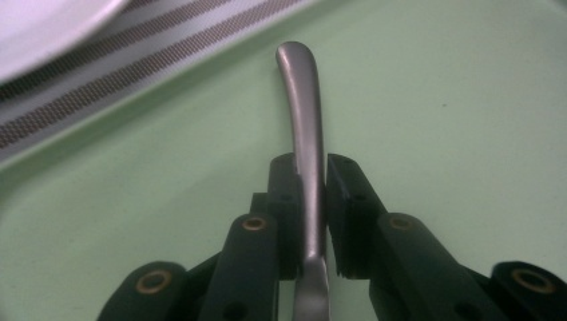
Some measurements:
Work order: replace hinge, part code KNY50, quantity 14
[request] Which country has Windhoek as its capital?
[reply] Namibia
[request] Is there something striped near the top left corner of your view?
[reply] Yes, there is.
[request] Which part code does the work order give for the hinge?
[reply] KNY50
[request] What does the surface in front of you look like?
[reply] It is a smooth, plain, pale green surface.
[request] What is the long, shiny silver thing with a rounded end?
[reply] It looks like the metal handle of a piece of cutlery.
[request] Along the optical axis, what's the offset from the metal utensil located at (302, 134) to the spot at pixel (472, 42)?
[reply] 8.6 cm
